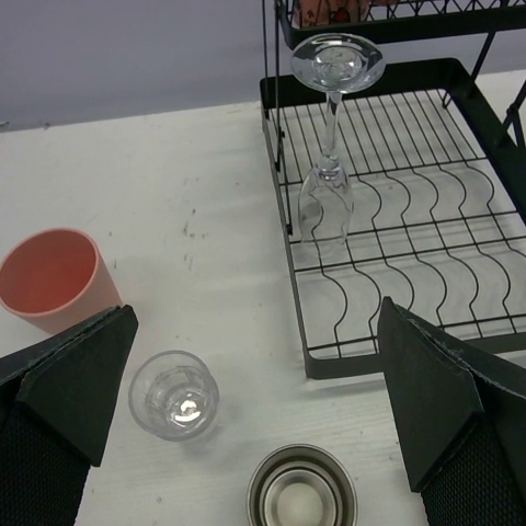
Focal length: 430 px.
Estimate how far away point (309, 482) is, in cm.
37.5
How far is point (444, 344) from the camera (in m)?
0.107
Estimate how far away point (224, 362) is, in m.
0.438
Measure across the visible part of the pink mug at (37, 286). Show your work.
Actual span ≈ 8.6 cm
Endpoints: (1, 303), (102, 258)
Apparent span = √((102 - 1)² + (303 - 258)²) = 111 px
